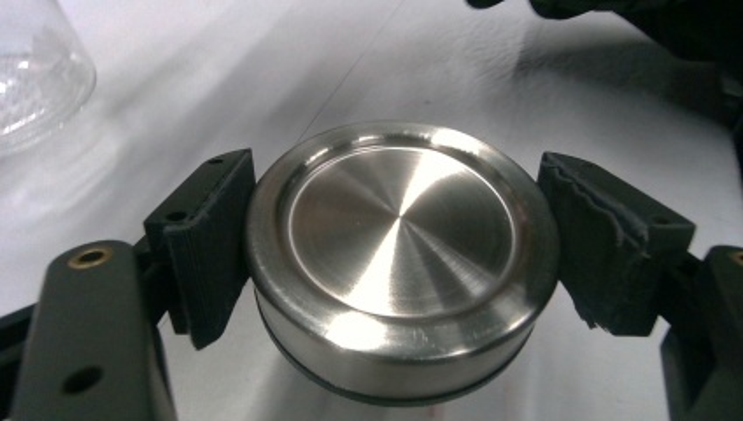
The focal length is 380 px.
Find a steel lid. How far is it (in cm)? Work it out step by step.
Pixel: (400, 241)
Opposite edges: (251, 262), (556, 262)
Span in pixels = 556 - 251 = 305 px
Actual span ~ 6.4 cm
Distance from the camera = focal length * actual span / span in pixels = 380 * 6.4 / 305 = 8.0 cm
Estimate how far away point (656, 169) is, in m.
0.184
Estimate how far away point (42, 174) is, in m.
0.164
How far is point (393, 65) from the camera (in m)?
0.217
